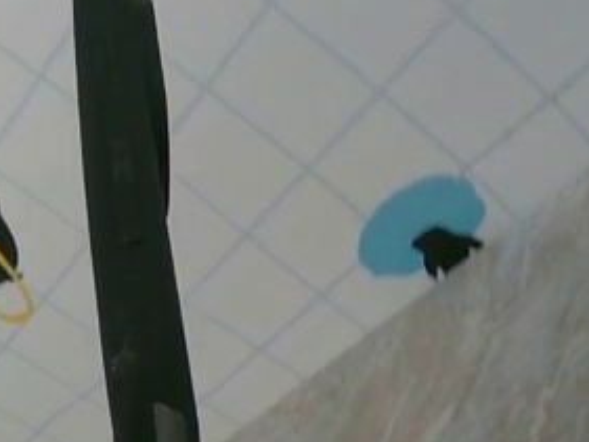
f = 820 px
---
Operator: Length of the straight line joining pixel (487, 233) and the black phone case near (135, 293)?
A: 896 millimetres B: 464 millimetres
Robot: B
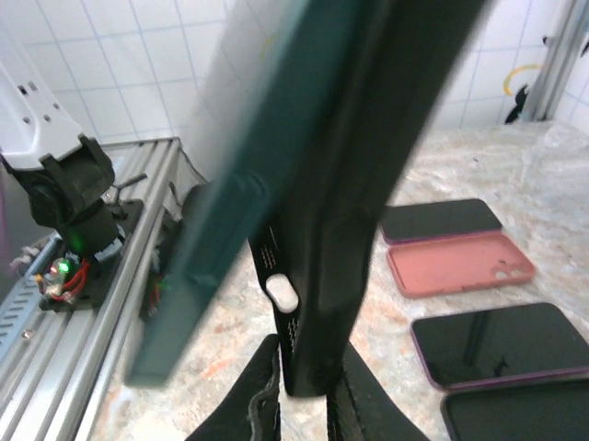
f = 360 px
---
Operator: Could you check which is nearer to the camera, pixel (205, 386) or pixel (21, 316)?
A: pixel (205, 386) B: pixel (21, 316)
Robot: A
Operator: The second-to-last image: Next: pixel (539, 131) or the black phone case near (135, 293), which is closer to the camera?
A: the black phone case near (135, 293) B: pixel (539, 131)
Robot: A
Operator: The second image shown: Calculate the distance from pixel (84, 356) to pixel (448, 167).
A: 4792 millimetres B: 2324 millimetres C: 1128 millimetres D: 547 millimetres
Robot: D
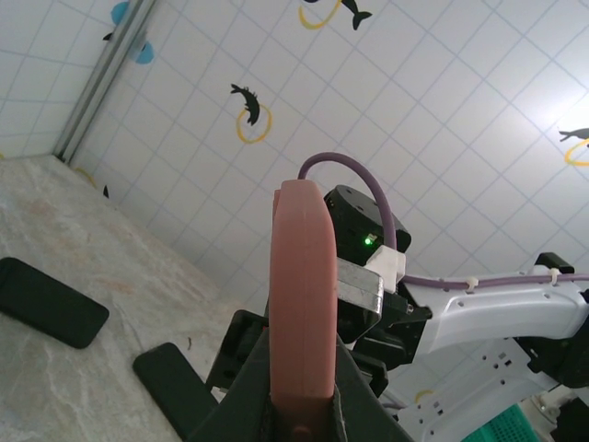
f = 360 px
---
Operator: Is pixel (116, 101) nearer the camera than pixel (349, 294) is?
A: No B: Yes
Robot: A
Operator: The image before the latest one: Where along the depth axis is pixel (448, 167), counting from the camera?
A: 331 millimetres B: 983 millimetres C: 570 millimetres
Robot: C
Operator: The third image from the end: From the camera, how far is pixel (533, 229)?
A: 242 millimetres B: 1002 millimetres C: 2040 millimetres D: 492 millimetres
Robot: D
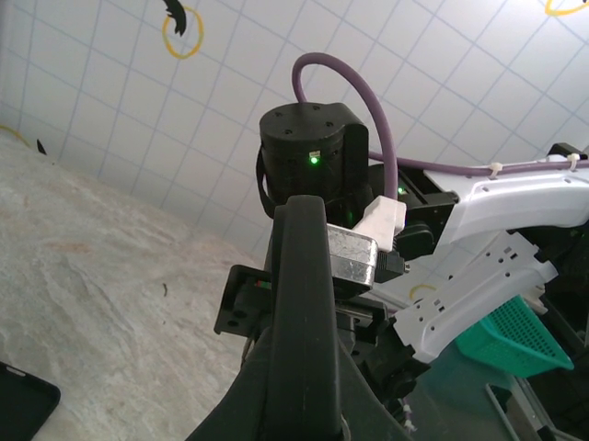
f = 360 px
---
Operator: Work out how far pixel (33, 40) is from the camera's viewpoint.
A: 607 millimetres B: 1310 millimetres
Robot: A
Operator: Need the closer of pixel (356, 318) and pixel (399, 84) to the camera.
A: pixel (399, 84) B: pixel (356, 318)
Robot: B
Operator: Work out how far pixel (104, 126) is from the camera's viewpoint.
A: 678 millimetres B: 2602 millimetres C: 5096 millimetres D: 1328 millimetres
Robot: A
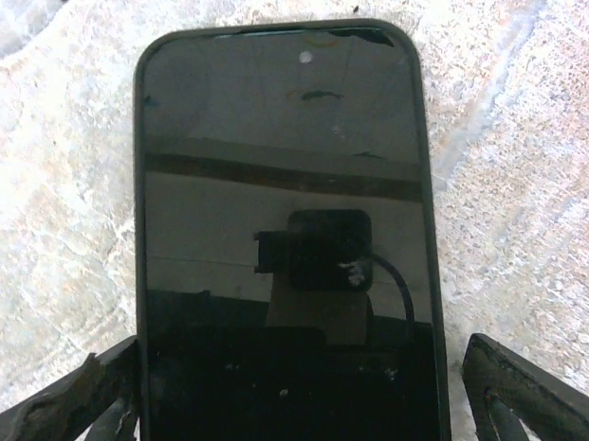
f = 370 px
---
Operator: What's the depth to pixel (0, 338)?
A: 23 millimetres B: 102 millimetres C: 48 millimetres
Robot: B
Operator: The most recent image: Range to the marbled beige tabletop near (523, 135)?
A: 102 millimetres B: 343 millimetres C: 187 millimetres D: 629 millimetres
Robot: A
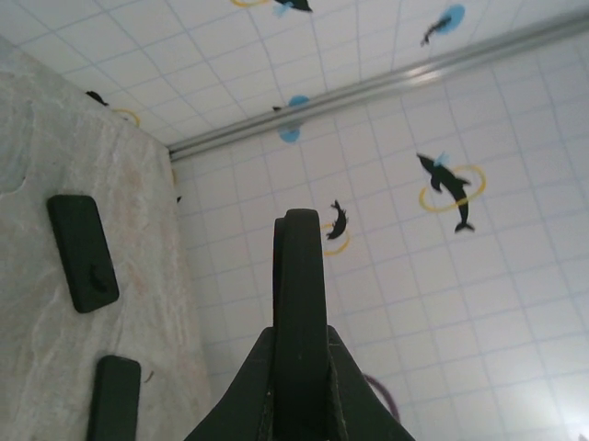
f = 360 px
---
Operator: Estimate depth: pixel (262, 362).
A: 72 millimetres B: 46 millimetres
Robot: A
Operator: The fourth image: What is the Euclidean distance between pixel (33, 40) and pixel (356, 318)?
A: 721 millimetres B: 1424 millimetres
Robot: A
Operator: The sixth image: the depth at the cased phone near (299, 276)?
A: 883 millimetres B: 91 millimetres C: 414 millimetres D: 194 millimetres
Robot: B
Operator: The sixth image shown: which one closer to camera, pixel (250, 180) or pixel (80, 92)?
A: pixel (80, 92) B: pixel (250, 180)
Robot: A
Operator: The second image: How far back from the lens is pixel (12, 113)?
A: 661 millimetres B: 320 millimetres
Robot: B
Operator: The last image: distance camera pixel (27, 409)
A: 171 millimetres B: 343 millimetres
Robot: B
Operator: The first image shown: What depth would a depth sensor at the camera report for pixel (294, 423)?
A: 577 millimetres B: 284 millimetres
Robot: A
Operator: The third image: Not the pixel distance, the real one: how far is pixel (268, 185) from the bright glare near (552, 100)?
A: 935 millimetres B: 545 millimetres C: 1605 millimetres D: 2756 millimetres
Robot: B
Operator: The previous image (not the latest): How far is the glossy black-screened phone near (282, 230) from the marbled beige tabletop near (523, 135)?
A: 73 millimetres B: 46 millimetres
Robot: A
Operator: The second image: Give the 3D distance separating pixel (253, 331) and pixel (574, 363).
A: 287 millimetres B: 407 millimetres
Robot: A
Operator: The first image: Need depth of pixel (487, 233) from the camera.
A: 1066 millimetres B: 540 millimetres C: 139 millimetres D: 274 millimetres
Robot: B
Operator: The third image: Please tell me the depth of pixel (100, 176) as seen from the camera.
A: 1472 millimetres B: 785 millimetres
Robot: B
